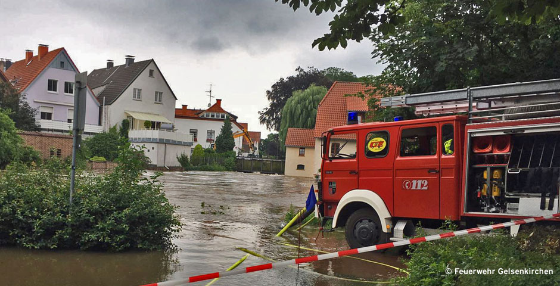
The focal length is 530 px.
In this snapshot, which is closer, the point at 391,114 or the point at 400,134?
the point at 400,134

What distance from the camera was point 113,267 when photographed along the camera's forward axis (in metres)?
7.54

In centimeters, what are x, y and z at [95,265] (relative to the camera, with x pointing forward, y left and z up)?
(756, 262, -173)

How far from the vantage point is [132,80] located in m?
55.4

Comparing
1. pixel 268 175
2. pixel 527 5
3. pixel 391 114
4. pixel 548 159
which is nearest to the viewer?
pixel 527 5

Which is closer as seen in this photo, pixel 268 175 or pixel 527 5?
pixel 527 5

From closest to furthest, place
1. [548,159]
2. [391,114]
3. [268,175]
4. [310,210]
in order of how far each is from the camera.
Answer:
1. [548,159]
2. [310,210]
3. [391,114]
4. [268,175]

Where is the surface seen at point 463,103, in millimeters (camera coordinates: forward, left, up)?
(9312, -3205, 691)

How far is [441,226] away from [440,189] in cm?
59

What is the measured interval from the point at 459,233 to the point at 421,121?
102 inches

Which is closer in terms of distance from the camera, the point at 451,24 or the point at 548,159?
the point at 548,159

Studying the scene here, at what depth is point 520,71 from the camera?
12922 mm

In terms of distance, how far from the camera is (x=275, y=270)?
310 inches

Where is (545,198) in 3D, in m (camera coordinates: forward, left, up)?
(7.51, -3.73, -0.77)

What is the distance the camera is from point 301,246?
10.4 metres

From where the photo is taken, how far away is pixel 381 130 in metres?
9.65

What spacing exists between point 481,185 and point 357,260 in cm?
234

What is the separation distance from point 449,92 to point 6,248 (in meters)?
7.55

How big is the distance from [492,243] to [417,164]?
8.47 feet

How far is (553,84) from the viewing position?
7.73 m

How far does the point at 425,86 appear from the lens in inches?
556

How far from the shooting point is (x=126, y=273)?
7211mm

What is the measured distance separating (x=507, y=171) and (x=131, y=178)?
20.0ft
